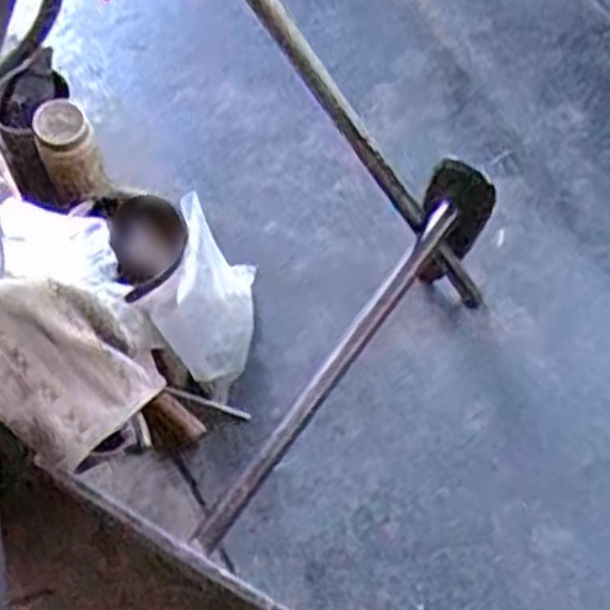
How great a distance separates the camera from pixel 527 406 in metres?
0.761

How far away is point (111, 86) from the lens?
899 mm

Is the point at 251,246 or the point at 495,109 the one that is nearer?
the point at 251,246

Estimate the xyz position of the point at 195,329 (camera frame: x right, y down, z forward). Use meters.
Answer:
(-0.083, 0.019, 0.700)

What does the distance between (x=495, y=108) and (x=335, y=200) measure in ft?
0.617

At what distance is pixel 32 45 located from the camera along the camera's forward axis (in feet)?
2.662

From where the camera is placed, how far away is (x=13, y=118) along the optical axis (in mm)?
861

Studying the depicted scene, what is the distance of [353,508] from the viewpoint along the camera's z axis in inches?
27.68

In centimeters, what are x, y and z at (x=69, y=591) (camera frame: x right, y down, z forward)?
(-16.9, 20.5, 63.9)

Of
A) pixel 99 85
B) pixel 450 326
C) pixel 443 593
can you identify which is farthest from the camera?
pixel 99 85

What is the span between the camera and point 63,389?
60.9cm

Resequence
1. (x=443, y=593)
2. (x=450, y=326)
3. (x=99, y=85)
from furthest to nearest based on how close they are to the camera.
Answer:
(x=99, y=85), (x=450, y=326), (x=443, y=593)

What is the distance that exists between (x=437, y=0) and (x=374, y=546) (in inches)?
22.79

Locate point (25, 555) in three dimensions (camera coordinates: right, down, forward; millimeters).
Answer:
(-197, 176, 630)

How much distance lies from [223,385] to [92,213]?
0.170 m

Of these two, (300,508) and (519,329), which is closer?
(300,508)

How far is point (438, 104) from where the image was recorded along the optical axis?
916mm

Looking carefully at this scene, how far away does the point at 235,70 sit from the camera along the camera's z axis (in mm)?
926

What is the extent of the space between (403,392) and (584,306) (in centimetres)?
18.0

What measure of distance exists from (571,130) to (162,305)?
447 millimetres

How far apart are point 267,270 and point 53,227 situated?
18.3cm

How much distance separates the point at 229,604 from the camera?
64.6 centimetres

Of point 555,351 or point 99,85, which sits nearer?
point 555,351
